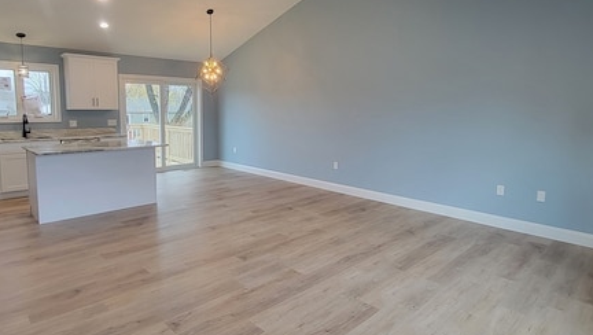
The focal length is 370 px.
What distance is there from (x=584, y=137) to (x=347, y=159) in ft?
9.29

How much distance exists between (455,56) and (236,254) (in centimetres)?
352

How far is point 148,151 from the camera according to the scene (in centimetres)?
496

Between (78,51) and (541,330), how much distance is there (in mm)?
7144

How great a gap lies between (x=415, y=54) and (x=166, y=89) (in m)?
4.96

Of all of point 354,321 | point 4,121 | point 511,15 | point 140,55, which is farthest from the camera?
point 140,55

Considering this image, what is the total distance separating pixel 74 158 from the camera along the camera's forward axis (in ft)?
14.1

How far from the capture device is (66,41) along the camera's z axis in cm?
569

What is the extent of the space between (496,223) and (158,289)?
384cm

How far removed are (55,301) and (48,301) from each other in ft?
0.16

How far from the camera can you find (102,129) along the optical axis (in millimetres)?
6446

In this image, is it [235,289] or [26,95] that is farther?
[26,95]

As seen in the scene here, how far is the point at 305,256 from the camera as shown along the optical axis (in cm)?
356

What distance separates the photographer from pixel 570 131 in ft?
13.4

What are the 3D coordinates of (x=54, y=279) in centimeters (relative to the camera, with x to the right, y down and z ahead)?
(-196, 90, 288)

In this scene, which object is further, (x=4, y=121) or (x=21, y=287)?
(x=4, y=121)

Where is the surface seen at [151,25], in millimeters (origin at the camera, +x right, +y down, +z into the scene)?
(-2395, -2344, 5723)

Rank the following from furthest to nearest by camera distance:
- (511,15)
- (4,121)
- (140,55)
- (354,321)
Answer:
(140,55)
(4,121)
(511,15)
(354,321)

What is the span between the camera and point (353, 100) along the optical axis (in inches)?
226

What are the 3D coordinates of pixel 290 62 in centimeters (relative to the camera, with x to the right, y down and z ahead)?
(-14, -189, 651)

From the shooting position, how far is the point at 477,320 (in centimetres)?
269

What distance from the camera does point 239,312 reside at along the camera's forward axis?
8.51ft

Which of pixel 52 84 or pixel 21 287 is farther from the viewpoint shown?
pixel 52 84
